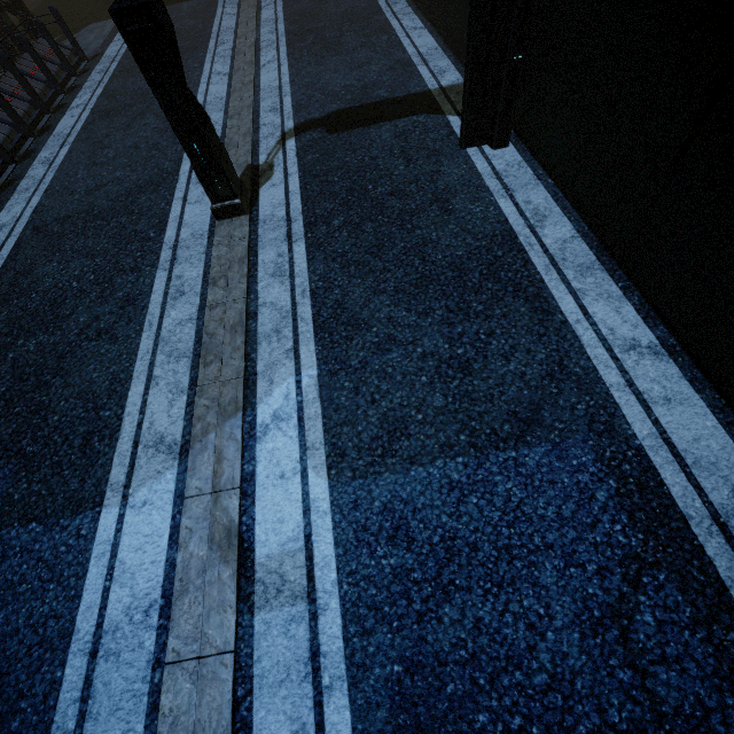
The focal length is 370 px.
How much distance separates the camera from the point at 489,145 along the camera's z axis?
5961mm

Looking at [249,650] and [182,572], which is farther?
[182,572]

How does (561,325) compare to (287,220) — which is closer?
(561,325)

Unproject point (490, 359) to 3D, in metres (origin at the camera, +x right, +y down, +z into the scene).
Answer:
(1.30, -0.08, 3.88)

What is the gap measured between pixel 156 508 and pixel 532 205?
5.82m

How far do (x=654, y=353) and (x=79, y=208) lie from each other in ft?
29.7

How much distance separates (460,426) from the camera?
3.54 metres

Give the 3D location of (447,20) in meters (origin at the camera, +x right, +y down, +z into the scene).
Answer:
(1.76, -7.54, 7.97)

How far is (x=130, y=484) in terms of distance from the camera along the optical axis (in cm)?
367

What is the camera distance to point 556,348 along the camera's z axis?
12.6 feet

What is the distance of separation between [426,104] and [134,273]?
6.03 meters

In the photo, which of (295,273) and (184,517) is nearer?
(184,517)

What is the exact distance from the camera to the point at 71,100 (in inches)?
381

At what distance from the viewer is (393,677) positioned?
262 centimetres

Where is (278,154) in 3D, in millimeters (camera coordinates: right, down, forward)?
(-1637, -3917, 6758)

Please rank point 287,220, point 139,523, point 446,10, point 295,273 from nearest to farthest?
point 139,523 → point 295,273 → point 287,220 → point 446,10

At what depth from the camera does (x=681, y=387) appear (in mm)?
3451

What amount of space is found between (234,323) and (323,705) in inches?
150

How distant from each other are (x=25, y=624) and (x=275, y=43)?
12.9m

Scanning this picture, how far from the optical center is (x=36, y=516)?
362 cm

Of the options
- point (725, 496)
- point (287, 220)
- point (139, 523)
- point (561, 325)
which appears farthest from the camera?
point (287, 220)

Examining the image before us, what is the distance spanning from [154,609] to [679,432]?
4767 millimetres

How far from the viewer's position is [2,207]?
7.09 meters
